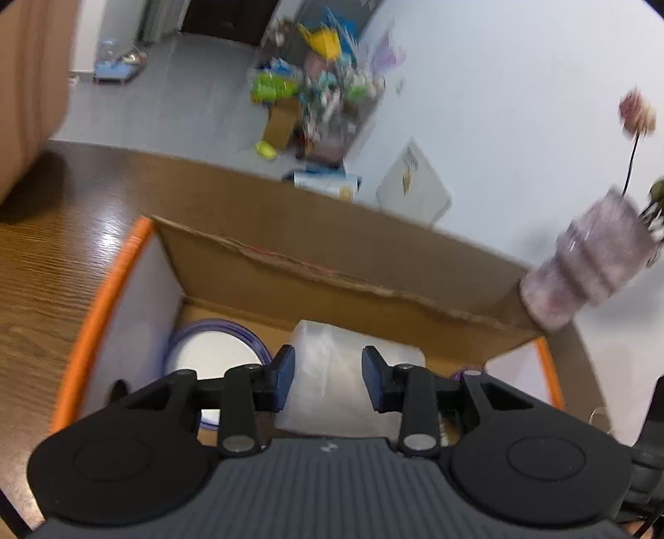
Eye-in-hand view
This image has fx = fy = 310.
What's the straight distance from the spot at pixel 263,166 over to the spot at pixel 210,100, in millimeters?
891 millimeters.
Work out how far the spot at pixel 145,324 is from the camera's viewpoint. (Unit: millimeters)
139 millimeters.
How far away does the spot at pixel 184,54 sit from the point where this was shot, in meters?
2.392 meters.
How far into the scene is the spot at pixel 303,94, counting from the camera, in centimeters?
200.0 centimeters.
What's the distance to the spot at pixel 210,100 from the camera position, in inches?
75.7 inches.
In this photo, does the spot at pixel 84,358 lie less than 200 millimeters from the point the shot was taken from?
Yes.
